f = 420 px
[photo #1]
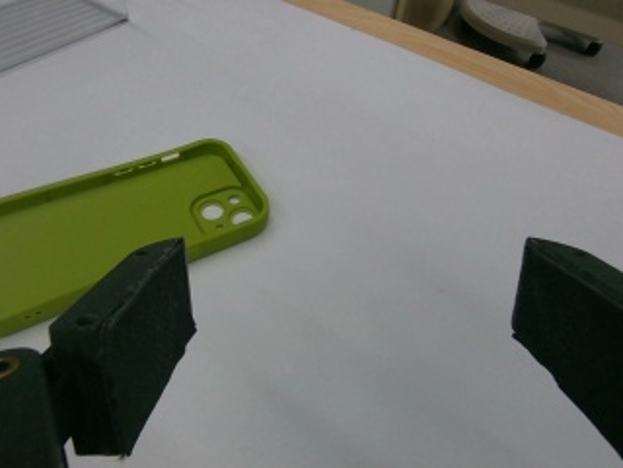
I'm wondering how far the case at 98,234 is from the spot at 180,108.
4.8 inches
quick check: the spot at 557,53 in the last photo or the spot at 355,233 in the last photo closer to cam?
the spot at 355,233 in the last photo
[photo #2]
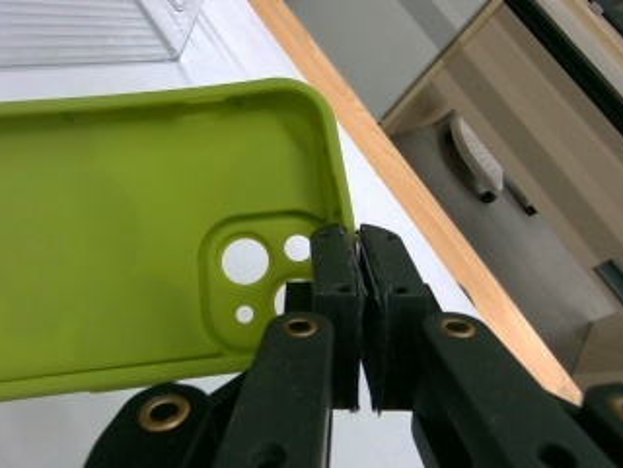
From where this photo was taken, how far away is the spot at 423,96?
59.8 inches
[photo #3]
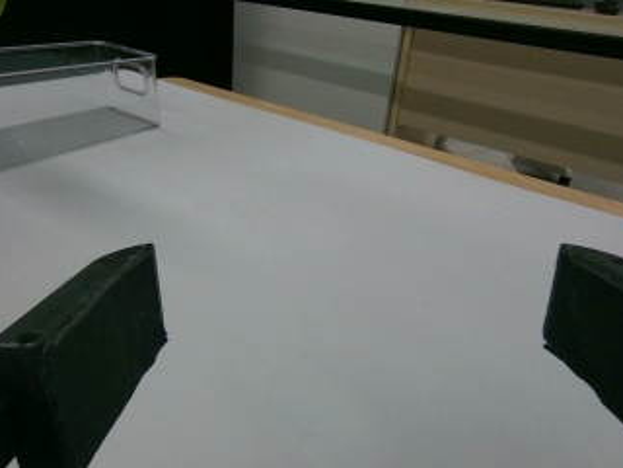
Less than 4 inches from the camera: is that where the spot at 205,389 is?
no
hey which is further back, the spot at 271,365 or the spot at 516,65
the spot at 516,65
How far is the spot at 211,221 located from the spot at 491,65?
50.8 inches
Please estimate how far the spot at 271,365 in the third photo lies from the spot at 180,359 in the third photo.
1.7 inches
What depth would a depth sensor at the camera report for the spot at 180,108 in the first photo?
11.9 inches
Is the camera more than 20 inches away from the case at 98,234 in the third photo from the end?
no
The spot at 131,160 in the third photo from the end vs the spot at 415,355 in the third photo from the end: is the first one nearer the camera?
no
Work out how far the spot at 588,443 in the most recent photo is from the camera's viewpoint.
7.0 inches
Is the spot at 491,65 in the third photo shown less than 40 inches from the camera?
no
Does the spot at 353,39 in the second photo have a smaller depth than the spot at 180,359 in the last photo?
no
